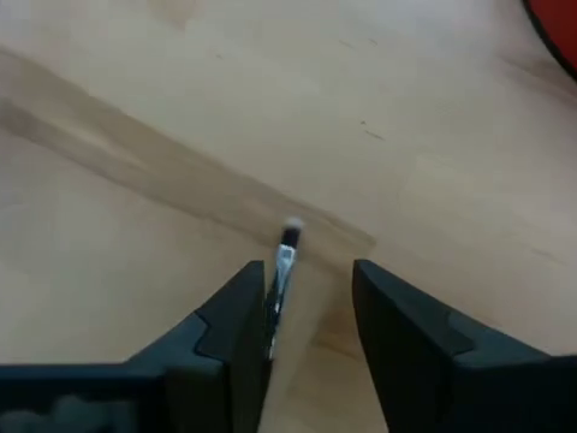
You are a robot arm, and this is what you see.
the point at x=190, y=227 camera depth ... 115 mm.
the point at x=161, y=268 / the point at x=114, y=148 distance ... 40 mm.
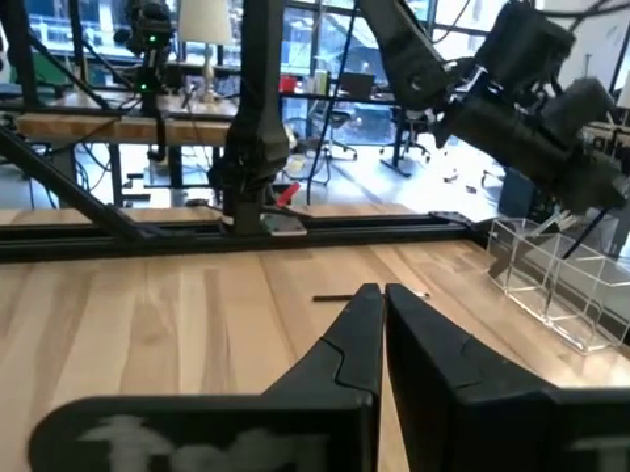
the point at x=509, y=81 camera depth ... 384 mm.
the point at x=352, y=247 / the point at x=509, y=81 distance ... 315 mm.
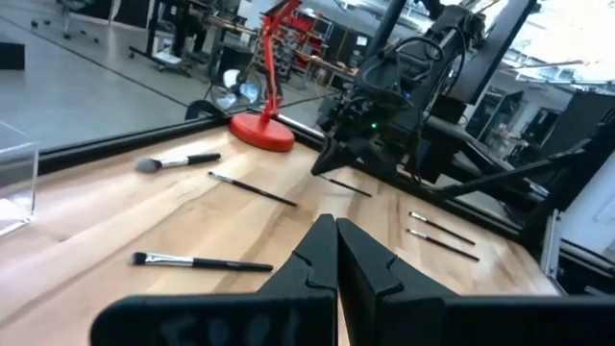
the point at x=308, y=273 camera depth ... 66 mm.
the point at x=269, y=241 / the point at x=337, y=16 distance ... 3398 mm.
